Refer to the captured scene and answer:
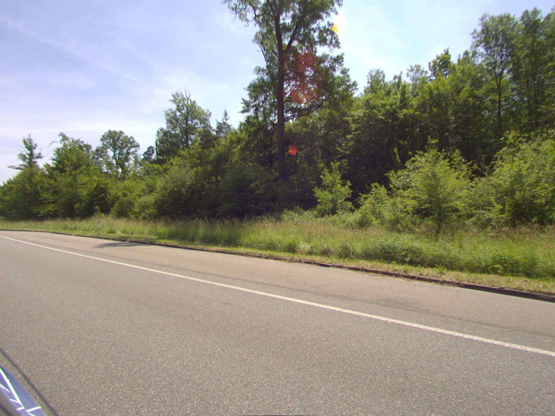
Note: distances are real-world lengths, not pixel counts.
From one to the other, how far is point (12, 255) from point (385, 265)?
43.8 feet

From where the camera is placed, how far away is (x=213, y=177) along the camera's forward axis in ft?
88.7

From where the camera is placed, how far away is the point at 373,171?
87.6ft

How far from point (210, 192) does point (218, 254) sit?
546 inches

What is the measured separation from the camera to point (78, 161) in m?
47.4

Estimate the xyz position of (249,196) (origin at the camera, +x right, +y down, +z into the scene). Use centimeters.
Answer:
(-192, -75, 2394)

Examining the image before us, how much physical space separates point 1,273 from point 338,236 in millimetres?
10820

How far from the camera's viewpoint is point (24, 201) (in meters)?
50.0

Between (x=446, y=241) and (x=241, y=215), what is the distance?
1461 cm

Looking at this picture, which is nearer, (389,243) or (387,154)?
(389,243)

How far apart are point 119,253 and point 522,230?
1405 centimetres

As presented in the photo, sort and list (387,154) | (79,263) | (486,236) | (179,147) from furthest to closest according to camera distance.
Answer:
(179,147), (387,154), (486,236), (79,263)

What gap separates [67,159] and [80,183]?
3310mm

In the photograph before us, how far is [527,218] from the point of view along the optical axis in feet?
40.5

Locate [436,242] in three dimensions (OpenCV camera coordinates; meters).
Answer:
(5.45, 1.14, 11.79)

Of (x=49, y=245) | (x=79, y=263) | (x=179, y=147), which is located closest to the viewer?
(x=79, y=263)

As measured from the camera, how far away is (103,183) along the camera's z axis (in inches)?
1611

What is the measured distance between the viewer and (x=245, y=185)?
77.1 feet

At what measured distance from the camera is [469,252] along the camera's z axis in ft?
32.4

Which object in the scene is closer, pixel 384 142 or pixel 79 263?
pixel 79 263

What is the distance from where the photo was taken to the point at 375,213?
19291 mm

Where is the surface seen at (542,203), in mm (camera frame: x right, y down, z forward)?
(9542, -154, 12379)

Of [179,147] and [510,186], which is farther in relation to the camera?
[179,147]
